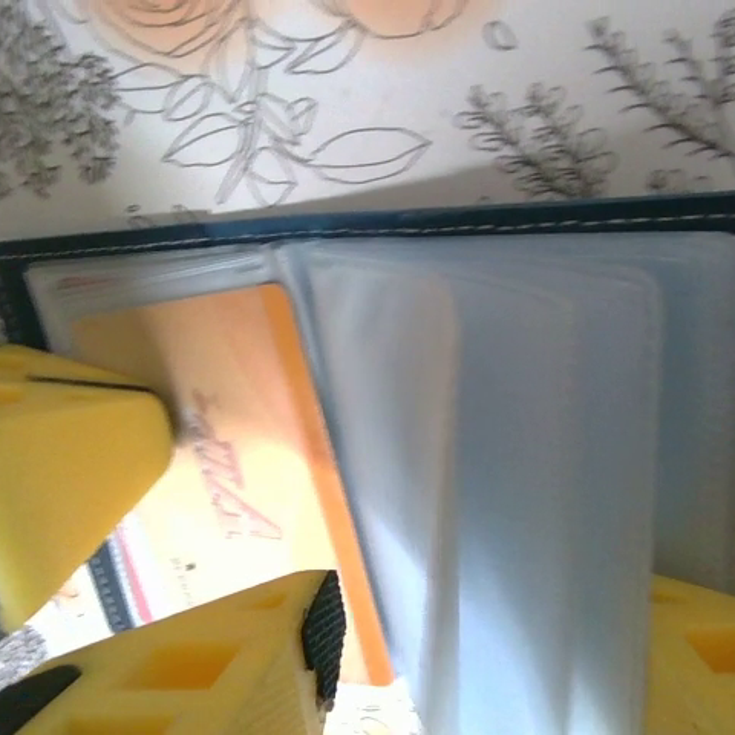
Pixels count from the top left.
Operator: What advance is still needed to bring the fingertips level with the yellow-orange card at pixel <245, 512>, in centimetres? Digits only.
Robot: 2.9
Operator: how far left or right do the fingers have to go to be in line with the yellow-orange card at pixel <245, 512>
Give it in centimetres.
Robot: 4.4 to the left
